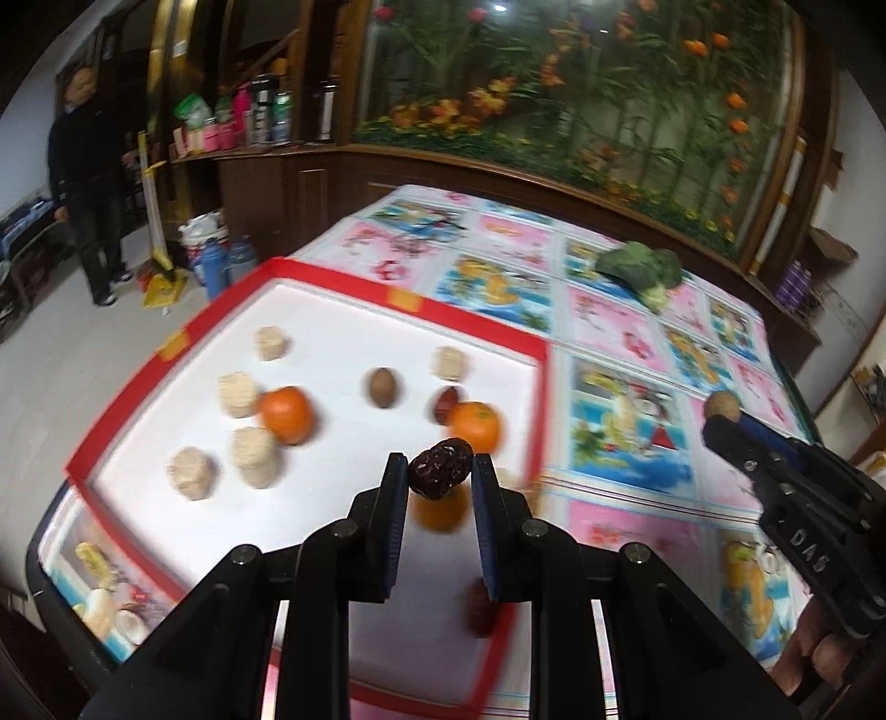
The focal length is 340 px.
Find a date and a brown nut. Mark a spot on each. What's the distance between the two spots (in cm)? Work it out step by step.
Date: pixel (441, 468), depth ≈ 11.2 cm
Brown nut: pixel (382, 388), depth ≈ 20.3 cm
Difference in the image plane ≈ 4.2 cm
Depth difference = 20.3 - 11.2 = 9.1 cm
Distance = sqrt(difference in the image plane^2 + depth difference^2) = sqrt(4.2^2 + 9.1^2) = 10.0 cm
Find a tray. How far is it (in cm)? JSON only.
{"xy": [355, 288], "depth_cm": 27.7}
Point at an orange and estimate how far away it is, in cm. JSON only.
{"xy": [441, 513], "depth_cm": 15.3}
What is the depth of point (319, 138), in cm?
116.6
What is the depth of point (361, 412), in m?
0.208
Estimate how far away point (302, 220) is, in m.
1.268
